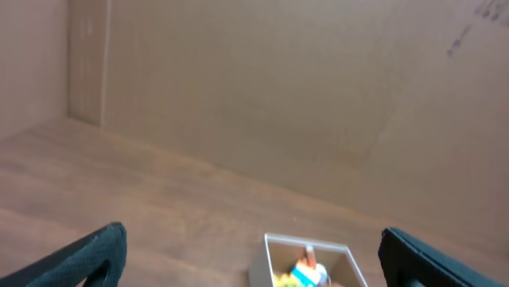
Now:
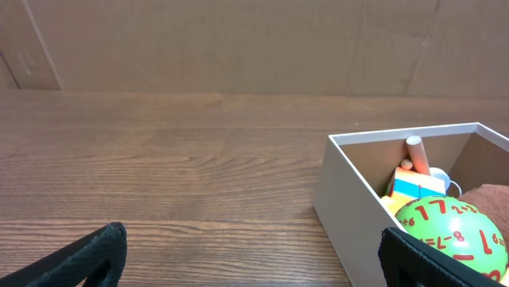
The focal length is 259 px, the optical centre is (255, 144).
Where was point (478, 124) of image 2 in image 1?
[346, 249]
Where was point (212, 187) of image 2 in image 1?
[192, 240]
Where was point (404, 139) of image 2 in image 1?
[305, 247]
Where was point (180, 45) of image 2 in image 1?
[197, 127]
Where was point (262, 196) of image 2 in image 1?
[220, 255]
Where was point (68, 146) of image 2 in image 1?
[104, 182]
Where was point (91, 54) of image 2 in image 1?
[133, 113]
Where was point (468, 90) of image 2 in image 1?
[380, 212]
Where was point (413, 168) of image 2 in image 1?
[307, 263]
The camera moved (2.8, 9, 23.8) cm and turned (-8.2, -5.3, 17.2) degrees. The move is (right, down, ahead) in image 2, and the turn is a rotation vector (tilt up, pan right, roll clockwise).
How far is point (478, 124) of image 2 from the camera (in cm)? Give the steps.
In image 1: (346, 249)
Lens distortion: small
Corrected for the turn = (346, 249) rotated by (8.2, 5.3, -17.2) degrees = (391, 177)
Parallax in x = 391 - 478 = -87 px
Pixels from centre = 391 - 255 = 136 px
Depth = (focal length * move right - pixels from centre * move ahead) / parallax = (259 * 2.8 - 136 * 23.8) / (-87) = (725.2 - 3236.8) / (-87) = -2511.6 / (-87) = 28.9 cm
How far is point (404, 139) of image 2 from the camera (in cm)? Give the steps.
In image 1: (305, 247)
Lens distortion: small
Corrected for the turn = (305, 247) rotated by (8.2, 5.3, -17.2) degrees = (350, 186)
Parallax in x = 350 - 404 = -54 px
Pixels from centre = 350 - 255 = 95 px
Depth = (focal length * move right - pixels from centre * move ahead) / parallax = (259 * 2.8 - 95 * 23.8) / (-54) = (725.2 - 2261) / (-54) = -1535.8 / (-54) = 28.4 cm
